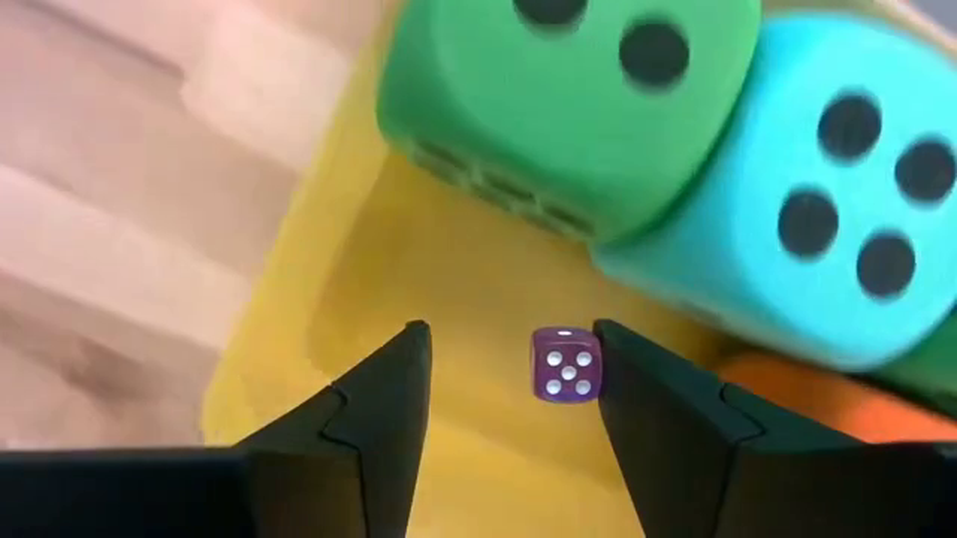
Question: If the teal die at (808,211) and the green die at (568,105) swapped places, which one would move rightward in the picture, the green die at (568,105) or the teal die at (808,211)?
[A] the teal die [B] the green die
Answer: [B] the green die

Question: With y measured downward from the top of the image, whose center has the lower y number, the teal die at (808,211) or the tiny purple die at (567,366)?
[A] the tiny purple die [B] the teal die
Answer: [B] the teal die

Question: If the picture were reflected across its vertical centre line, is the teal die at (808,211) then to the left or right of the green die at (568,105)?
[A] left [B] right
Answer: [A] left

